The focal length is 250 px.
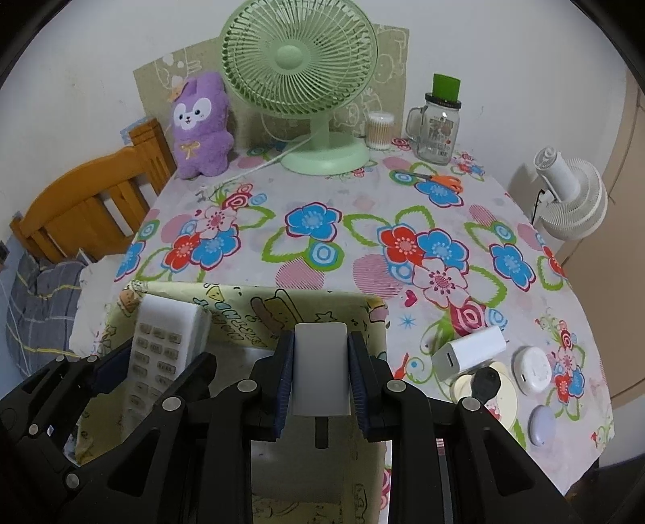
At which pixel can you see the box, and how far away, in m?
[241,300], 0.151 m

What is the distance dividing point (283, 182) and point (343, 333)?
1.124ft

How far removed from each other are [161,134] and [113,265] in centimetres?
31.2

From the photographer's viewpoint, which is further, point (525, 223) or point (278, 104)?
point (525, 223)

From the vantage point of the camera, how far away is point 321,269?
0.275 meters

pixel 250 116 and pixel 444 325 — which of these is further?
pixel 250 116

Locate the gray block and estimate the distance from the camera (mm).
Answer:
(320, 369), 106 mm

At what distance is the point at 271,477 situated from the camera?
0.477ft

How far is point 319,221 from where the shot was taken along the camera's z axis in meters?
0.325

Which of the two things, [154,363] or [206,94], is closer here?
[154,363]

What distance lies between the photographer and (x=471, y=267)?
266 mm

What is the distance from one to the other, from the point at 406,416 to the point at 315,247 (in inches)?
9.76

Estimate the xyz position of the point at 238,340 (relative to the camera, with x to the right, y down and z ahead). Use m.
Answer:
(-0.068, 0.053, 0.192)

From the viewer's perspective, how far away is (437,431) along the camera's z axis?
2.47 inches

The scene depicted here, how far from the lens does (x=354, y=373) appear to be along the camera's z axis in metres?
0.094

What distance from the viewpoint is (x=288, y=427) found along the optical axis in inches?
6.75

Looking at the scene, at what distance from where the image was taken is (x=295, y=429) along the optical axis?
0.171 meters

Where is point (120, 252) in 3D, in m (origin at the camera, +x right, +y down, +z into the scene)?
(-0.641, -0.077, 0.603)

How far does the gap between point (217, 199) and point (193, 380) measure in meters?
0.351
